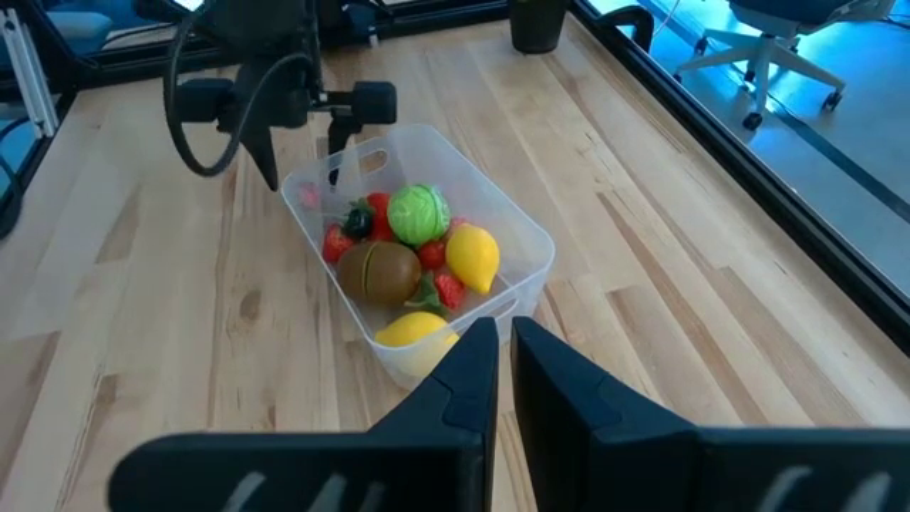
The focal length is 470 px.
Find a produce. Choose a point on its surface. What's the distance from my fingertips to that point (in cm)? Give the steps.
Where the fingertips would meet: pixel (509, 334), depth ≈ 10.9 cm
Produce: pixel (472, 249), depth ≈ 32.9 cm
Ahead = object depth − fingertip depth = 32.9 − 10.9 = 22.0 cm
Right of the fingertips ≈ -0.4 cm
Down from the fingertips ≈ -2.3 cm
Straight-line distance = √(ahead² + right² + down²) = √(22.0² + (-0.4)² + (-2.3)²) = 22.1 cm
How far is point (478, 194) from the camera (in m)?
0.381
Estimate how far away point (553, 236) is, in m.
0.428
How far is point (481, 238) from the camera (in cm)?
33.2
